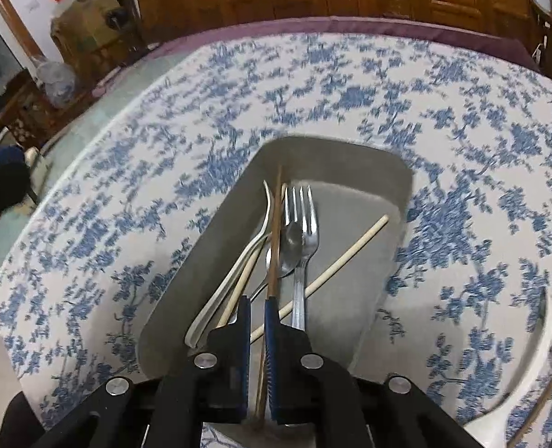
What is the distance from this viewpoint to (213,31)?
1210mm

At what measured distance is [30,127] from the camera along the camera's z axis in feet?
3.470

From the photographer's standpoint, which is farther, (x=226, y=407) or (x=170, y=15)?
(x=170, y=15)

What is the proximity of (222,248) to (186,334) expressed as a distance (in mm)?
71

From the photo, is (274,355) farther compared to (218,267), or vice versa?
(218,267)

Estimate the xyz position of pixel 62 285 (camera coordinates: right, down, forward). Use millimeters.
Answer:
(-263, 74, 271)

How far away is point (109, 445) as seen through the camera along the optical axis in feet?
0.129

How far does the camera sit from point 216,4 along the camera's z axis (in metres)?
1.120

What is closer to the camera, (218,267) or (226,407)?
(226,407)

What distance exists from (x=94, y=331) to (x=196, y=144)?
255mm

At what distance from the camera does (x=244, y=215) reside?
0.226 meters

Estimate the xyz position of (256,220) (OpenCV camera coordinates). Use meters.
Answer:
(-0.016, -0.003, 0.243)

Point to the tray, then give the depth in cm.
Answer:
(349, 152), 21.2 cm

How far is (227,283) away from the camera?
209 mm

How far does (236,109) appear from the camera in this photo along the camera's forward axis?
1.246ft

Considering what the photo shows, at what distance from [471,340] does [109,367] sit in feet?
0.964

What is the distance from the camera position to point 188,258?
0.179 metres

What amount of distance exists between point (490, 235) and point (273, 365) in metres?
0.214
